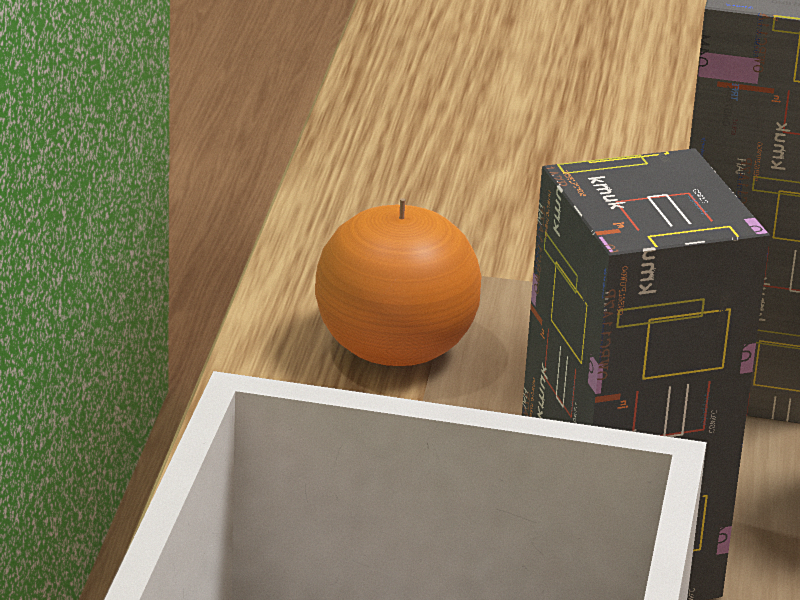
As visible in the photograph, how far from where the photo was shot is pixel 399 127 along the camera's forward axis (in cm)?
157.4

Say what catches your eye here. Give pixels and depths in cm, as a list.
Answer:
- box (650,317): 111.5 cm

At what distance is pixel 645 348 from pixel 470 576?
117 millimetres

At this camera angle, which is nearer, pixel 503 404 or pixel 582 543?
pixel 582 543

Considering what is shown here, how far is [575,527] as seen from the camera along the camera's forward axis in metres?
1.111

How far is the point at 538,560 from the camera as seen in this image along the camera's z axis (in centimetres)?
112.2

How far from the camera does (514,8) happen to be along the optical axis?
1.718m

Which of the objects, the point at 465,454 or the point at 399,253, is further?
the point at 399,253

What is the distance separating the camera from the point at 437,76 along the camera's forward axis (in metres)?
1.632

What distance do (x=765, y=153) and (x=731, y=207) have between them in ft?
0.447

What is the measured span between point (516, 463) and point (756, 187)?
0.771 feet

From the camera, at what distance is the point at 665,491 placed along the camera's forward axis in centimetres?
106.3

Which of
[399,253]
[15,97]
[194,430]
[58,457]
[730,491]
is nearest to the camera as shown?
[194,430]

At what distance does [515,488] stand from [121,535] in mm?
1314

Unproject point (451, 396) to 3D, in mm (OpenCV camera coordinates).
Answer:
(25, 46, 1334)

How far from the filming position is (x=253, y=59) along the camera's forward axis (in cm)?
318.9

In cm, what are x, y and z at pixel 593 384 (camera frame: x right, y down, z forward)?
(7.9, 3.4, 112.7)

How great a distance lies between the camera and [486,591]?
1135mm
